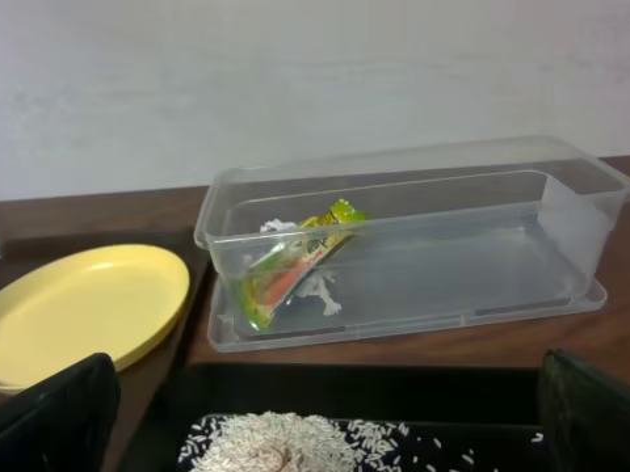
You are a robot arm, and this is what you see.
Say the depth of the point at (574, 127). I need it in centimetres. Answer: 56.9 cm
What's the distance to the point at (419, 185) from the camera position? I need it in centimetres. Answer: 40.7 cm
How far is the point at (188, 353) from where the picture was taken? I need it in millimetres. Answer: 335 mm
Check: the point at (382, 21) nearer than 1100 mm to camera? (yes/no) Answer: yes
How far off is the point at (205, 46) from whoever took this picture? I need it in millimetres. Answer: 529 mm
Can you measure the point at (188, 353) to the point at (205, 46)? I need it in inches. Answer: 15.1 in
